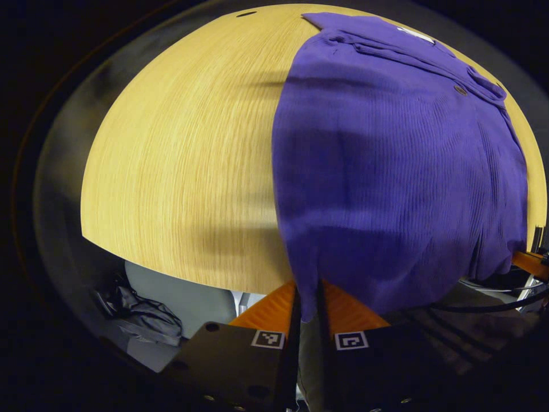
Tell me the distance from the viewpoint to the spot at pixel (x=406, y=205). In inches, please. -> 4.5
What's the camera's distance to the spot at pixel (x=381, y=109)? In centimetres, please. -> 11.7
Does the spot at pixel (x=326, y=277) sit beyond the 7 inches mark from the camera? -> No
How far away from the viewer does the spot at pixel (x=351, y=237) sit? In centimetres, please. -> 12.4
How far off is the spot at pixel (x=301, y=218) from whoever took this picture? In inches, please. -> 5.1
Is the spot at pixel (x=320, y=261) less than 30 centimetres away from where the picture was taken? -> Yes
